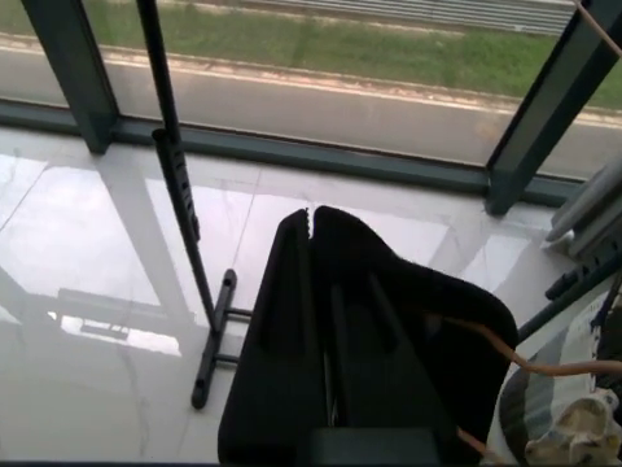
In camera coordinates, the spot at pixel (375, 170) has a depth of 1.50 metres.
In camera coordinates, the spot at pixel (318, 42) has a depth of 1.22 metres.
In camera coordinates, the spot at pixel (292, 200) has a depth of 1.44 metres.
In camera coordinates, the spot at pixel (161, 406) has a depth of 1.04 metres.
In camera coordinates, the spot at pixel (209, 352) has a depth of 1.09 metres.
